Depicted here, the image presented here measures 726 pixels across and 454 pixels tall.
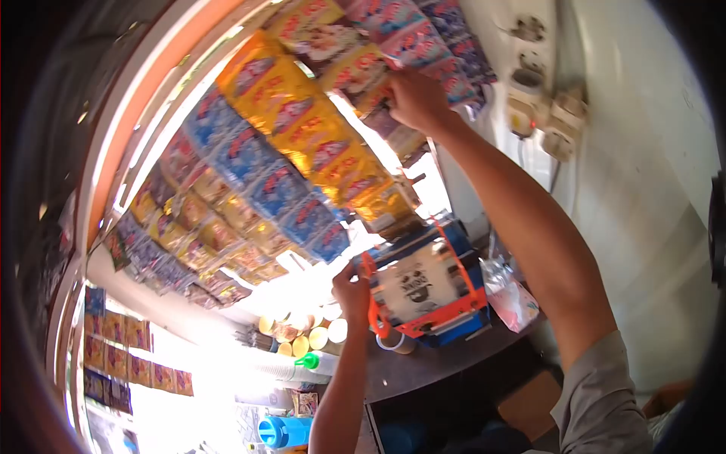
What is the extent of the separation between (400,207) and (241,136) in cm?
30.8

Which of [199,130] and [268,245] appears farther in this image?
[268,245]

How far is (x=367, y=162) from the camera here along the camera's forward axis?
0.367 meters

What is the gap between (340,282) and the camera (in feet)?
1.278

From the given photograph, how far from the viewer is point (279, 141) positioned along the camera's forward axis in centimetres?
30.6

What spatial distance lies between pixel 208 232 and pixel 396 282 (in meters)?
0.376

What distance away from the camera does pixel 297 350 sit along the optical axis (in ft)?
2.488

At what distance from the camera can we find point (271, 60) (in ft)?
0.748

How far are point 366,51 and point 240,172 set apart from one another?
0.856ft

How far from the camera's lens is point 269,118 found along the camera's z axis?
278 mm

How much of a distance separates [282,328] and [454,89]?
921 millimetres

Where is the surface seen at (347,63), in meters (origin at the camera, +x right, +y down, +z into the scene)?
(-0.033, -0.229, 0.262)

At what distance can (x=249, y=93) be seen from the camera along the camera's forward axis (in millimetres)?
247

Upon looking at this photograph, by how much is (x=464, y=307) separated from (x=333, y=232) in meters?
0.318

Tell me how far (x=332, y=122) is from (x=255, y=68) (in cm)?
14.2

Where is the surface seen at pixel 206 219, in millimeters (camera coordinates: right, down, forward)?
(-316, -20, 366)

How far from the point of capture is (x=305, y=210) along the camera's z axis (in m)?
0.414

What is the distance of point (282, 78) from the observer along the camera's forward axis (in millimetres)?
248

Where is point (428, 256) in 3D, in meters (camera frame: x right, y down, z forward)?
(0.081, 0.038, 0.324)
